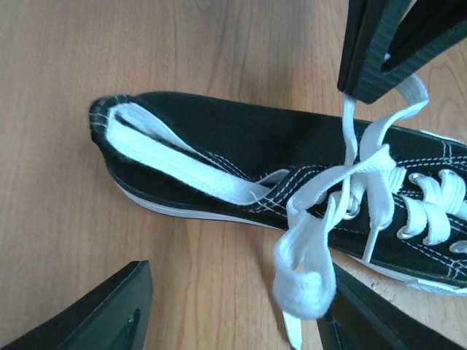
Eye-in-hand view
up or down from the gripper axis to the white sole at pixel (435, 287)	down
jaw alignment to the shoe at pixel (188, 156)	2.0 centimeters to the left and 2.6 centimeters up
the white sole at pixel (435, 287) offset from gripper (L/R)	10.9 centimeters to the right
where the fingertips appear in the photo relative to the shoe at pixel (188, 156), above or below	below
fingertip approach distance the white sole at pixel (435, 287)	4.1 centimeters
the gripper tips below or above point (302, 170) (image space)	below
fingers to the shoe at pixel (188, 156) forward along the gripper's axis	4.7 centimeters
